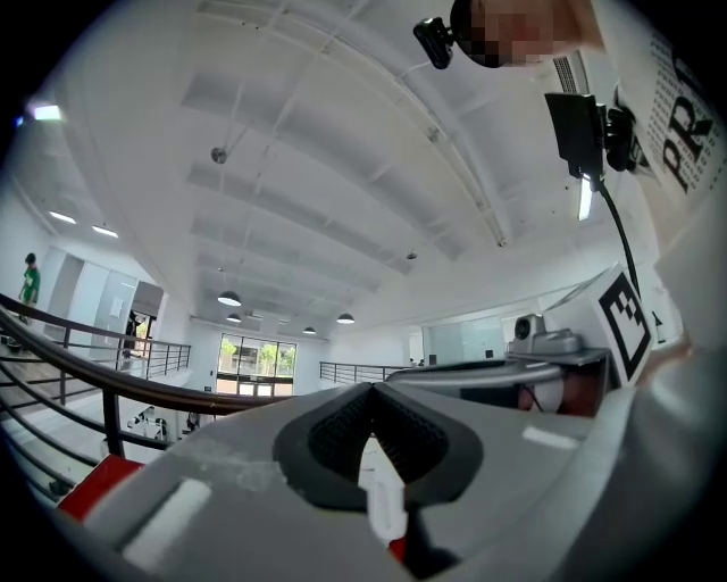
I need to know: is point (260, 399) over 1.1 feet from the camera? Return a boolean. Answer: true
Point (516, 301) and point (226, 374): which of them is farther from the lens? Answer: point (226, 374)
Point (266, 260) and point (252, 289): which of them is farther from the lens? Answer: point (252, 289)
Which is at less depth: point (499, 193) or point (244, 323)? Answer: point (499, 193)
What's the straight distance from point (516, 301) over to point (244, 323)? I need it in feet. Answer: 25.7 feet
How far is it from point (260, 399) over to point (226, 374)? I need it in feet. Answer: 23.0 feet
